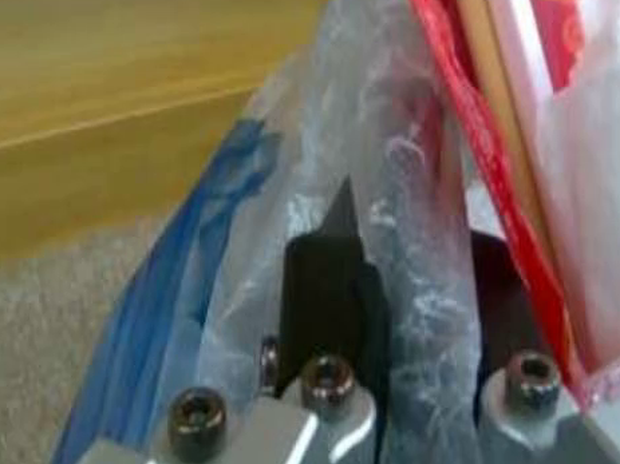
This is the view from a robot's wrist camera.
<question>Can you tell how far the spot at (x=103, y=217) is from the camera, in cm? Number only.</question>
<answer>55.4</answer>
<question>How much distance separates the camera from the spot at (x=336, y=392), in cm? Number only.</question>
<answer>9.3</answer>
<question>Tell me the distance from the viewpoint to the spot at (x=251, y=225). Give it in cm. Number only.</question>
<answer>15.7</answer>
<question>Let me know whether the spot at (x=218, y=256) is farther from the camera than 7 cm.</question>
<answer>Yes.</answer>
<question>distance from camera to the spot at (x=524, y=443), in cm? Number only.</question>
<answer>9.3</answer>
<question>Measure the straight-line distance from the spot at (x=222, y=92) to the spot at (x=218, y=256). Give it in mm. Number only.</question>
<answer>424</answer>
